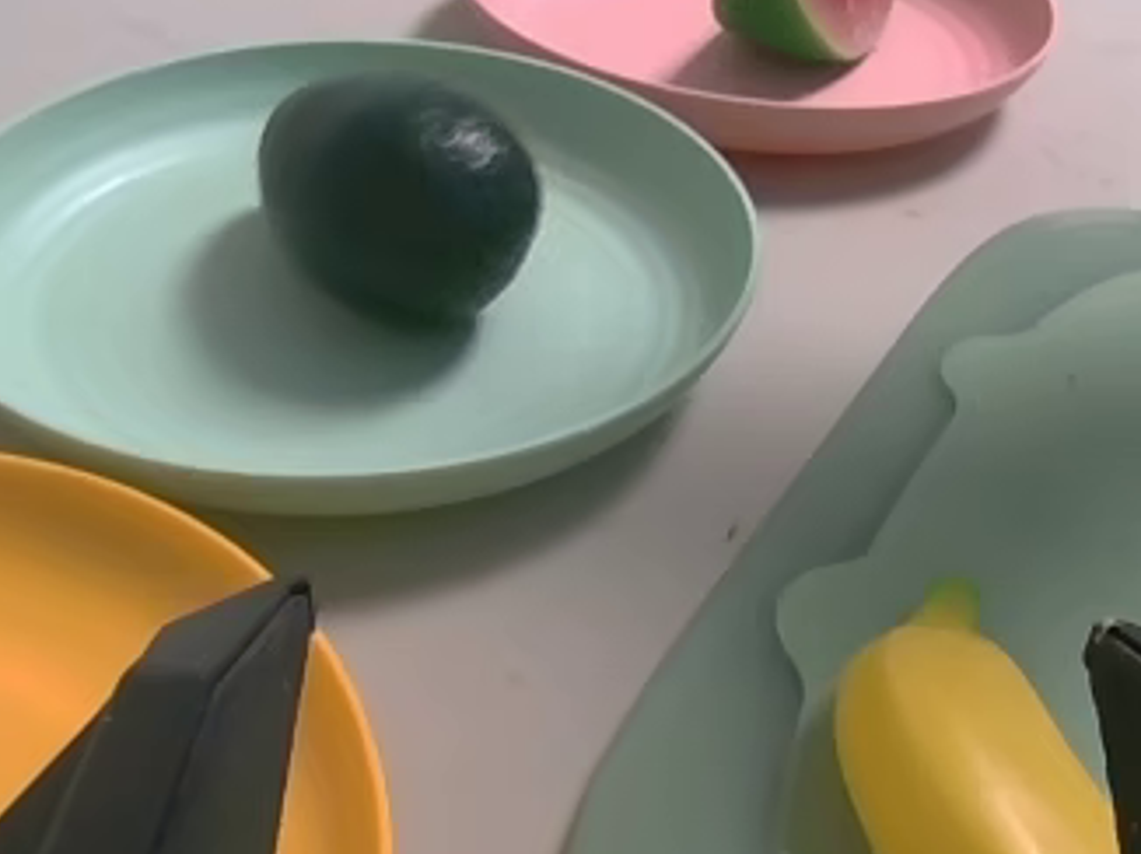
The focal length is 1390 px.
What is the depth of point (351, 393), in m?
0.310
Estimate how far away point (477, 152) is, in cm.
29.7
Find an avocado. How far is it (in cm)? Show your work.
Location: (397, 183)
Edge pixels: (259, 143), (528, 243)
Size in the image = √((528 − 259)² + (243 − 143)²) = 287 px
Actual size ≈ 6.6 cm
Depth = focal length × actual size ÷ size in the image = 1390 × 6.6 ÷ 287 = 32.0 cm
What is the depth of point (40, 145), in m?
0.352
